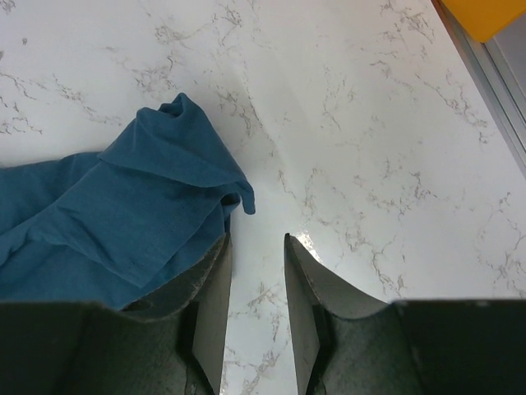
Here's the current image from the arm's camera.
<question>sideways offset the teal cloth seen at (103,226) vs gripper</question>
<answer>Just about 0.116 m left.</answer>
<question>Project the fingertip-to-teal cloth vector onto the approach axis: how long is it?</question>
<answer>About 0.058 m along the axis.</answer>
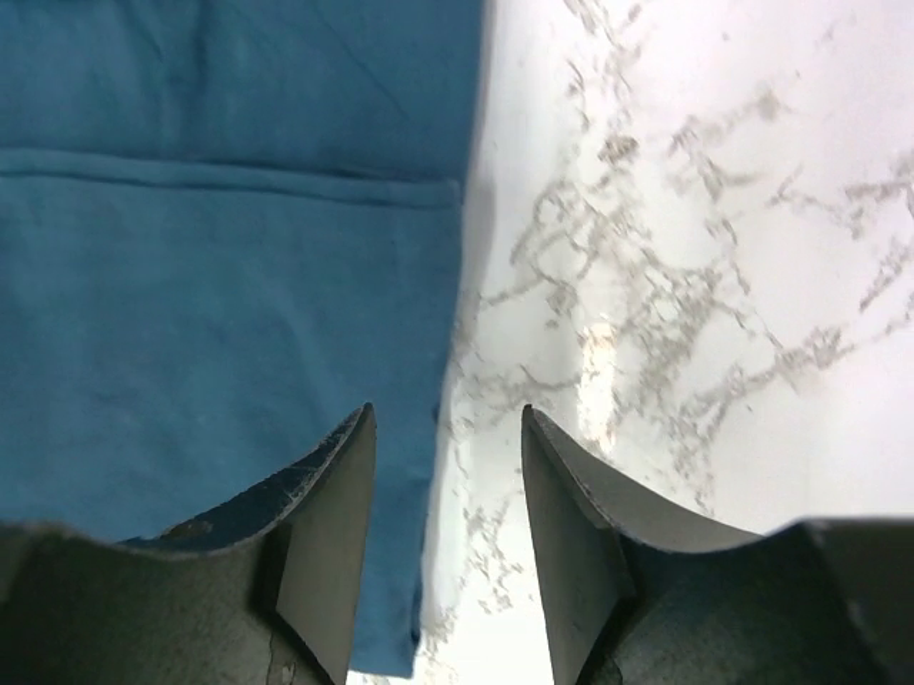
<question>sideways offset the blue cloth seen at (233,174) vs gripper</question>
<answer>Just about 0.076 m left.</answer>
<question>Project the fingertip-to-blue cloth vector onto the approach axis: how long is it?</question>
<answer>About 0.094 m along the axis.</answer>
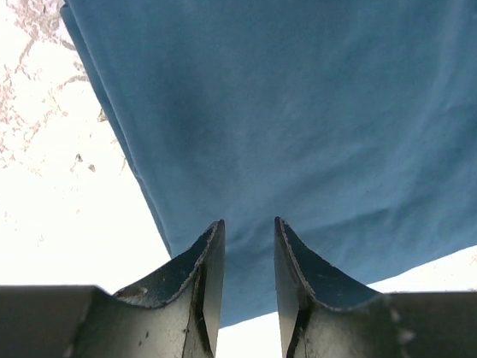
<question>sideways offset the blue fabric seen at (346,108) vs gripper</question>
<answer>Just about 0.053 m right.</answer>
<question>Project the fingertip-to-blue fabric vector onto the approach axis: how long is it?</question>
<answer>About 0.068 m along the axis.</answer>
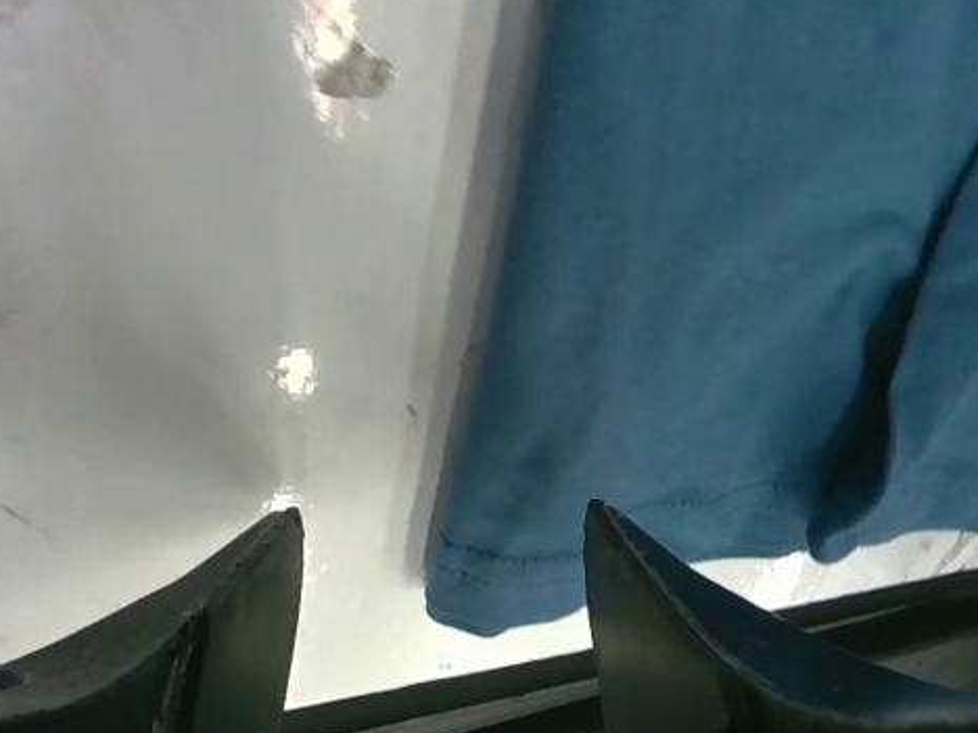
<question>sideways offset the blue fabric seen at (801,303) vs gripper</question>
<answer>Just about 0.078 m right.</answer>
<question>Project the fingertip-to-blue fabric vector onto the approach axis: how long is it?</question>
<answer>About 0.052 m along the axis.</answer>
